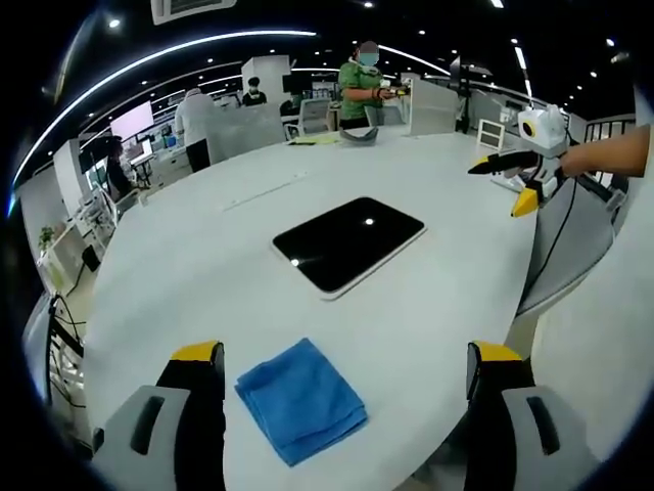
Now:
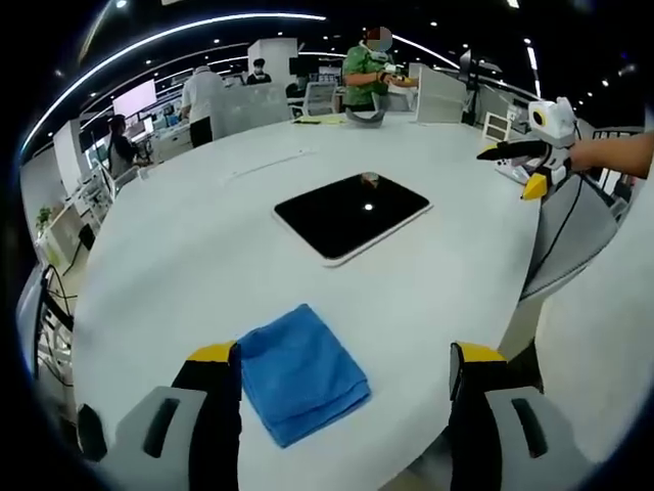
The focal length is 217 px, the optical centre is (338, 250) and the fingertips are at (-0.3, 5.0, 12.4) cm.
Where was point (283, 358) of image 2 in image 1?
[287, 388]
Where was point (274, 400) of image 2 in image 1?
[281, 426]
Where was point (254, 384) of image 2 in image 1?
[262, 411]
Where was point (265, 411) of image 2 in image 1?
[273, 436]
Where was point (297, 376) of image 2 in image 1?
[301, 404]
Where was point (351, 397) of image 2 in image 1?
[349, 421]
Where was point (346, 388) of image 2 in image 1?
[345, 413]
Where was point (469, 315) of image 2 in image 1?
[462, 334]
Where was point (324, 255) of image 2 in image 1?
[322, 288]
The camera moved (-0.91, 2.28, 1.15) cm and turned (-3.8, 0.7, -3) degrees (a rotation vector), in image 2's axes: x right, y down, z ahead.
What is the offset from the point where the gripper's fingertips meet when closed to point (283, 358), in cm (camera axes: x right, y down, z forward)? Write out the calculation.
Match in image 1: (287, 388)
Lens distortion: too large to triangulate
Estimated depth ≈ 16.6 cm
Right of the camera ≈ -4.8 cm
Down from the camera ≈ 9.3 cm
Offset = (right, down, depth) - fingertips = (-4.8, 9.3, 16.6) - (-0.3, 5.0, 12.4) = (-4.5, 4.3, 4.2) cm
Between the fingers? no
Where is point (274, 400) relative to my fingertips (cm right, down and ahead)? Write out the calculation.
Match in image 1: (281, 426)
Lens distortion: too large to triangulate
Estimated depth ≈ 13.9 cm
Right of the camera ≈ -5.2 cm
Down from the camera ≈ 12.1 cm
Offset = (right, down, depth) - fingertips = (-5.2, 12.1, 13.9) - (-0.3, 5.0, 12.4) = (-4.9, 7.1, 1.5) cm
Between the fingers? no
